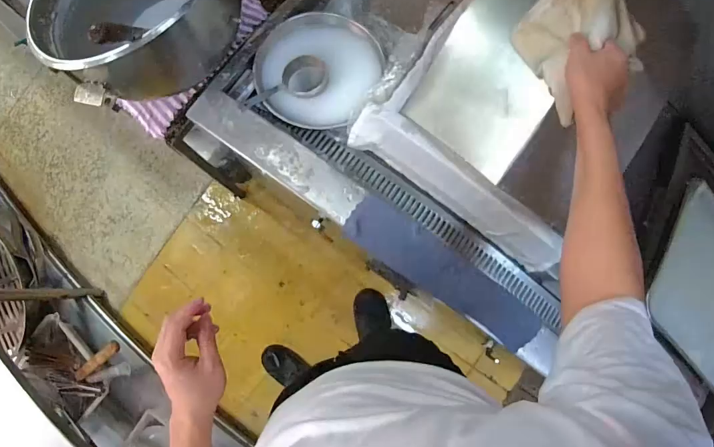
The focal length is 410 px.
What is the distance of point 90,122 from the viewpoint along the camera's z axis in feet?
4.852

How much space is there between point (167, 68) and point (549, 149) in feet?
2.142

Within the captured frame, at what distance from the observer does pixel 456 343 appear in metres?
1.474

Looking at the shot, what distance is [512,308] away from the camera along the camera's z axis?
707mm

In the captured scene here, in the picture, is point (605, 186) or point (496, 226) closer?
point (605, 186)

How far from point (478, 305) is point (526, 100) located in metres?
0.594

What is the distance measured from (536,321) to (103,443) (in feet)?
4.767

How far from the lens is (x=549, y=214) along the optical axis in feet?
1.937

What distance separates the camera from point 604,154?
39.7cm

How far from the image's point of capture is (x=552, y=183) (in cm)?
56.2

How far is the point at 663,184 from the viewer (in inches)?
28.45

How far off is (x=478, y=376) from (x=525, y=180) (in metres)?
1.078

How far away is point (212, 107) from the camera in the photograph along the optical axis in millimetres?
713

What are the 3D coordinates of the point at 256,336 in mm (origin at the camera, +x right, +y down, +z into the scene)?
(-360, 411, 1424)

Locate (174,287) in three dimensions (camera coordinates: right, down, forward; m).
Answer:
(-0.687, 0.244, 1.442)

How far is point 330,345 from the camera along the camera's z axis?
140.8 centimetres

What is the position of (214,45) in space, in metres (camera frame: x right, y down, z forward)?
(-0.240, -0.310, 0.634)

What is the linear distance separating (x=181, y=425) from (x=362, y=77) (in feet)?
2.069

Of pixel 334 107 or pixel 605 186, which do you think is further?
pixel 334 107

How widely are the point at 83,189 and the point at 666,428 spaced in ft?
6.218
